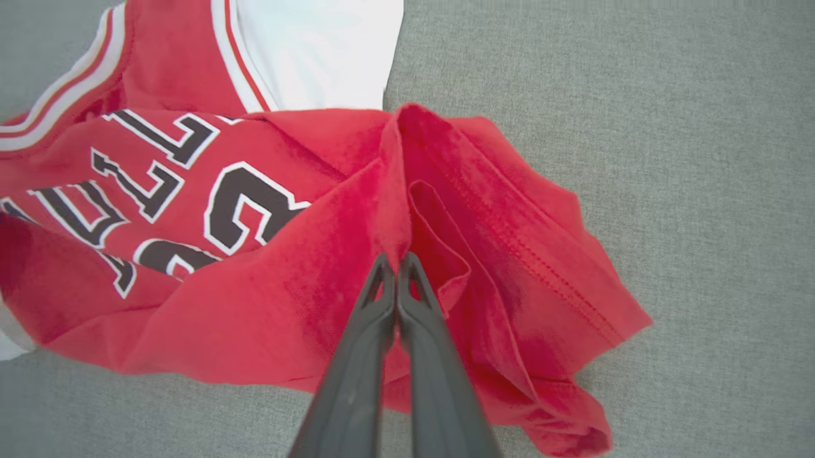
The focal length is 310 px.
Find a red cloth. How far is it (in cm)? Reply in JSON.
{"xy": [414, 180], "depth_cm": 13.1}
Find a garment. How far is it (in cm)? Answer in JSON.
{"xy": [227, 58], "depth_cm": 17.9}
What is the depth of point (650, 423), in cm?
13.5
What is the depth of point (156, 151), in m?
0.145
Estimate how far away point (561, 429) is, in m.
0.124
